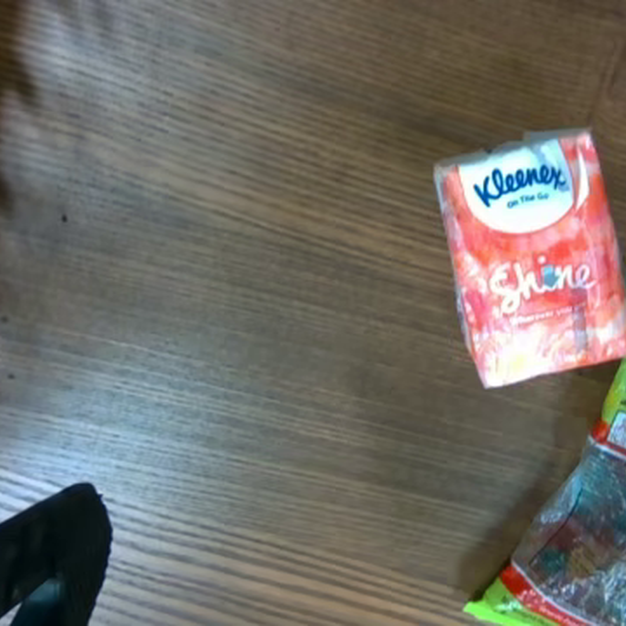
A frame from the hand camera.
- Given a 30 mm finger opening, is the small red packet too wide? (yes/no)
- Yes
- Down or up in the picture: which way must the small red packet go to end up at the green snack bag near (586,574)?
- Down
